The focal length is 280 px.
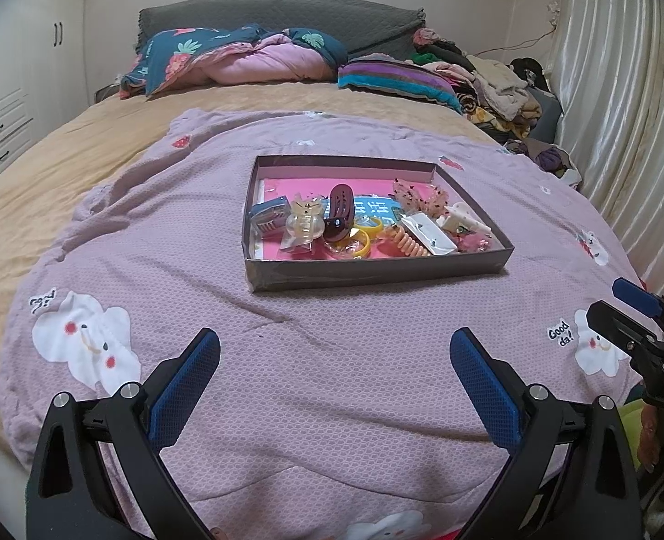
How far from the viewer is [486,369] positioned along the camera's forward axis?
80 millimetres

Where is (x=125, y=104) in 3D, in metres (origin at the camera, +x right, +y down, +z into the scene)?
(-0.968, -0.751, 0.880)

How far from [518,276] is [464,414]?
0.697 feet

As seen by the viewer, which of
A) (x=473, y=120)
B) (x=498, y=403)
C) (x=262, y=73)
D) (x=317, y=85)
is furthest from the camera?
(x=473, y=120)

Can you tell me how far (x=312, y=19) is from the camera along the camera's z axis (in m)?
1.397

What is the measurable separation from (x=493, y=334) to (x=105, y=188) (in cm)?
53.4

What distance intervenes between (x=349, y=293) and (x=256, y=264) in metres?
0.091

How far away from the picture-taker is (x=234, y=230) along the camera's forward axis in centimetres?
31.5

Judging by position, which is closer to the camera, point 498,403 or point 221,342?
point 498,403

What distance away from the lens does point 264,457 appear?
6.23 inches

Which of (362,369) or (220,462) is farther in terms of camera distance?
(362,369)

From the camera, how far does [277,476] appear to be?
0.494 ft

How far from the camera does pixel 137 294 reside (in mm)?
228

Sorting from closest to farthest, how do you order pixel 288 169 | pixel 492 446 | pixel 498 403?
pixel 498 403 → pixel 492 446 → pixel 288 169

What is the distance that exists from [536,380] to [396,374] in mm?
150

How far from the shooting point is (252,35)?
36.95 inches

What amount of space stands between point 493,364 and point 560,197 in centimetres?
71.4

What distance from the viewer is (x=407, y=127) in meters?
0.679

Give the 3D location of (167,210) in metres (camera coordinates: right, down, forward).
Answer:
(-0.217, -0.075, 0.324)

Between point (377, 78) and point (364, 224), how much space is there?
107.2 cm

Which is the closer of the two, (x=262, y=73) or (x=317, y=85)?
(x=262, y=73)

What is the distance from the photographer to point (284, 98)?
0.850 meters

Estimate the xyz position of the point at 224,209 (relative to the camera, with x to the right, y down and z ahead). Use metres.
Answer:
(-0.136, -0.076, 0.334)
